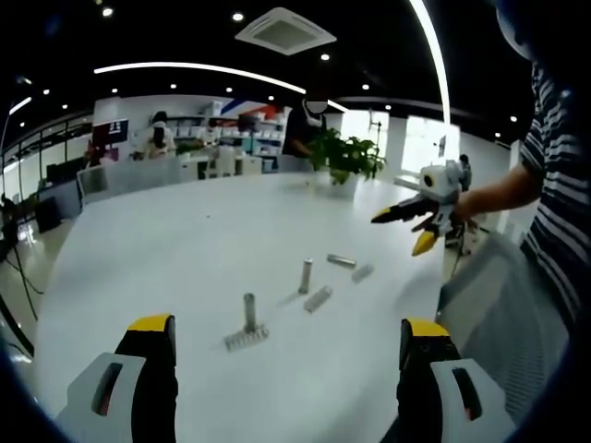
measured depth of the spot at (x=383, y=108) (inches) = 157.9
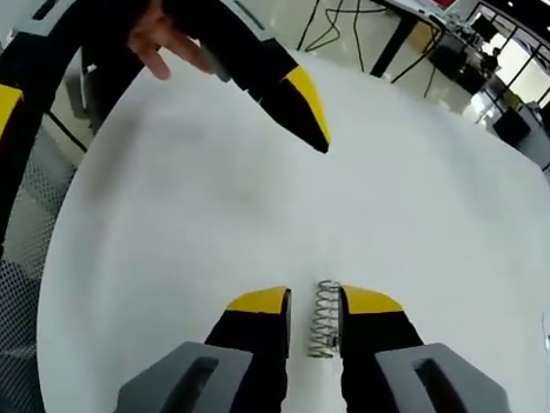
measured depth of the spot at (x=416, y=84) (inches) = 99.1
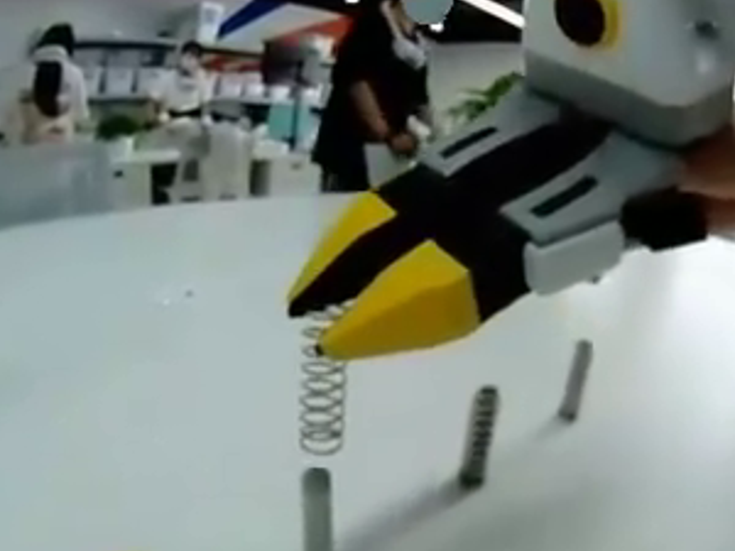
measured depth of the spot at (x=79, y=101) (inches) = 82.6
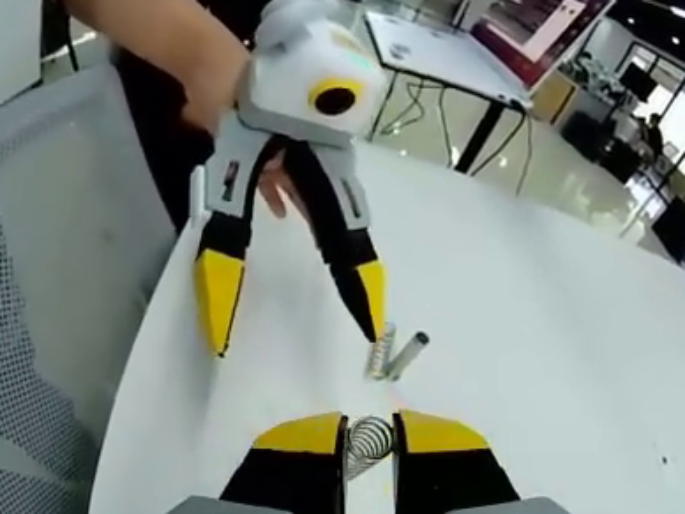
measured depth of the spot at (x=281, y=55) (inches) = 6.9
